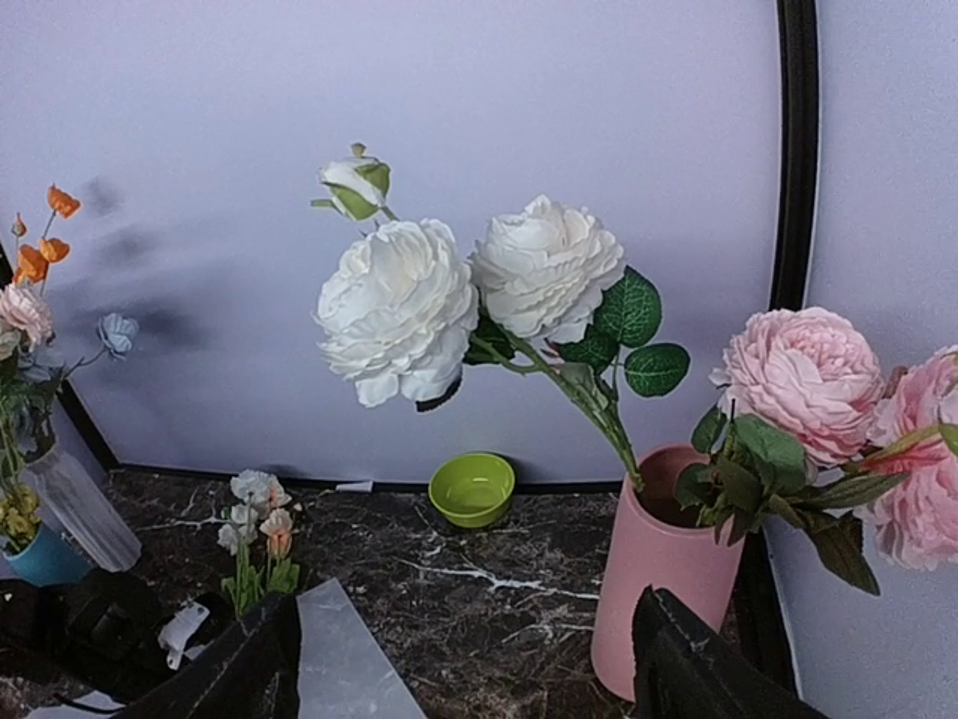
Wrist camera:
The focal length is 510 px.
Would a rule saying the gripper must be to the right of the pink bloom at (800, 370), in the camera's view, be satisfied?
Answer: No.
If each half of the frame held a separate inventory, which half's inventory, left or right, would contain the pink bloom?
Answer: Right.
